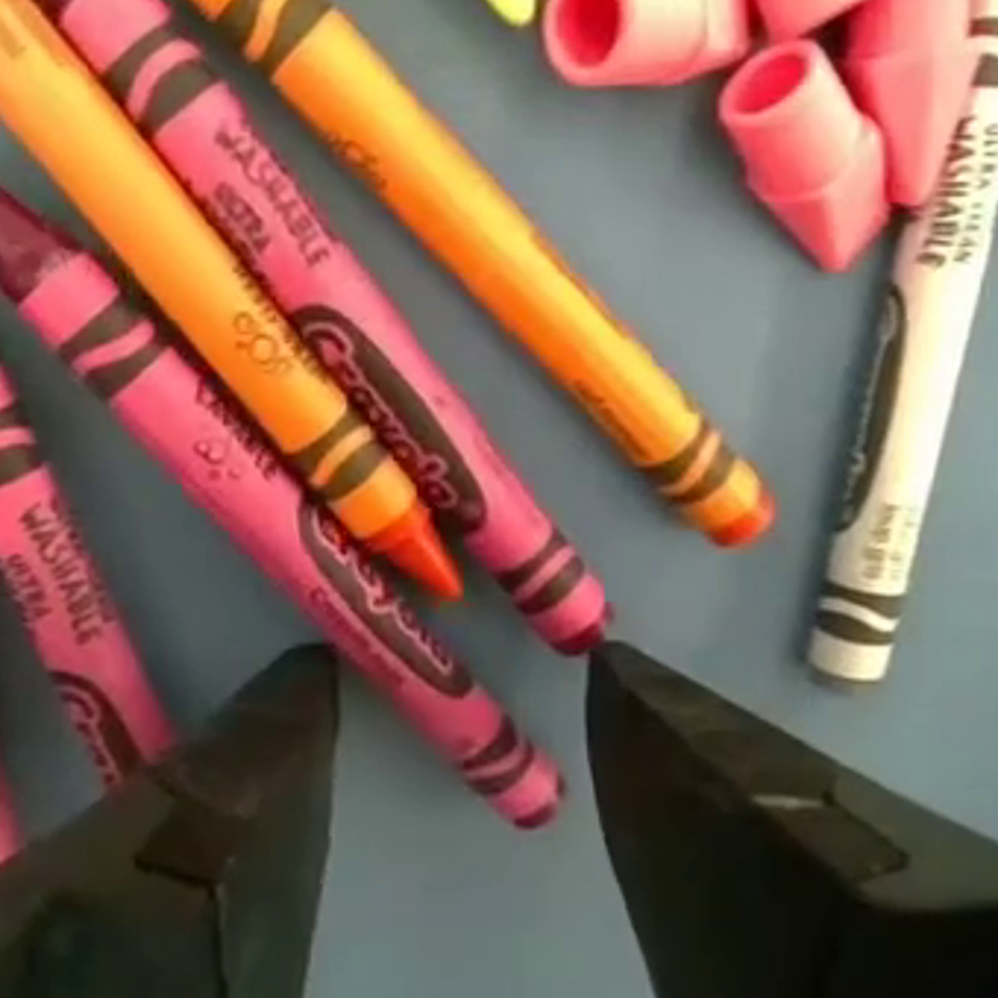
camera to the pink crayon at (183, 421) distance pls -> roughly 8.9 centimeters
how much to move the arm left or right and up or down so it lines up with the pink crayon at (183, 421) -> 2.7 centimeters to the left, then 3.3 centimeters up
